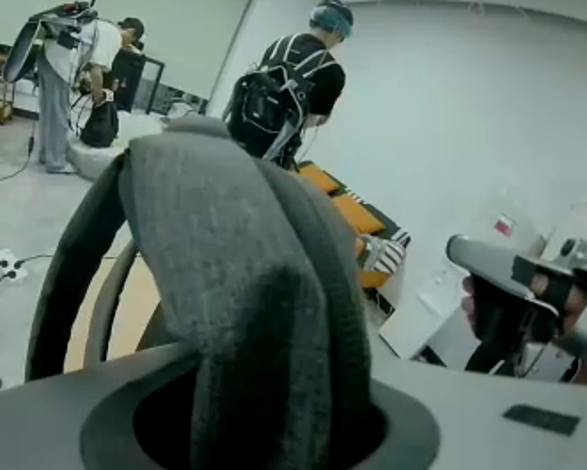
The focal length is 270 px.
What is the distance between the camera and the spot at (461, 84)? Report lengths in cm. 181.7 cm.
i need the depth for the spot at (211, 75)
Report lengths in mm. 2891 mm.
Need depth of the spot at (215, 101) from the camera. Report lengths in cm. 302.1 cm.
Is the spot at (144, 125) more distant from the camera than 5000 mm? No.
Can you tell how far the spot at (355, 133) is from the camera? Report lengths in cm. 255.8 cm.
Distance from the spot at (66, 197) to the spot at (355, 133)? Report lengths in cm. 255.3 cm.
